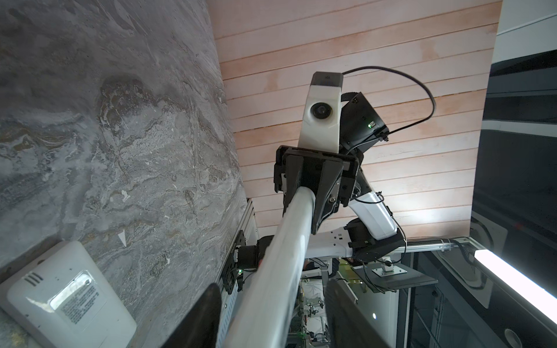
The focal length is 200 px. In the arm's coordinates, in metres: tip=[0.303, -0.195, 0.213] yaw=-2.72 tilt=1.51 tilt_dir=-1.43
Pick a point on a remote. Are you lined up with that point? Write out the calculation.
Remote: pixel (286, 241)
Where the gripper would land if lowered vertically: (270, 292)
Gap right in the image ≈ 0.000 m
Gap up in the image ≈ 0.024 m
Image right, in the arm's axes = (cos(yaw), sin(yaw)) = (cos(-2.72), sin(-2.72)) = (-0.912, -0.409)
Image up, in the arm's axes = (-sin(yaw), cos(yaw)) = (0.409, -0.912)
Move = gap right × image right + gap up × image up = 0.000 × (-0.912, -0.409) + 0.024 × (0.409, -0.912) = (0.010, -0.022) m
Goal = tip + move = (0.303, -0.195) + (0.010, -0.022) = (0.313, -0.217) m
Length of the move = √(0.010² + (-0.022)²) = 0.024 m
Lined up (within 0.02 m)? 0.024 ≥ 0.02, so no
